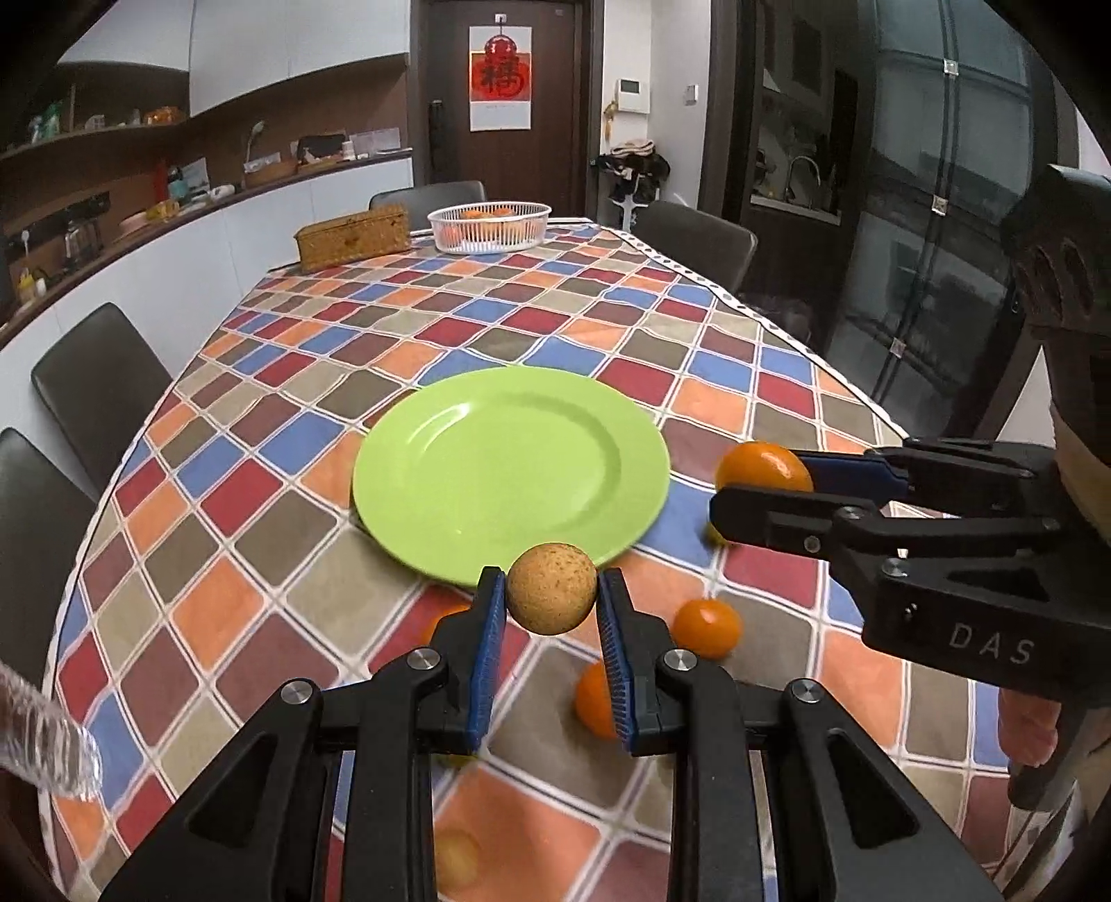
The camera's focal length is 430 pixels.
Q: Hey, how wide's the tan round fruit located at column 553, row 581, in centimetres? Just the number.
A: 2.5
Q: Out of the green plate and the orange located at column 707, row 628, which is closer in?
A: orange
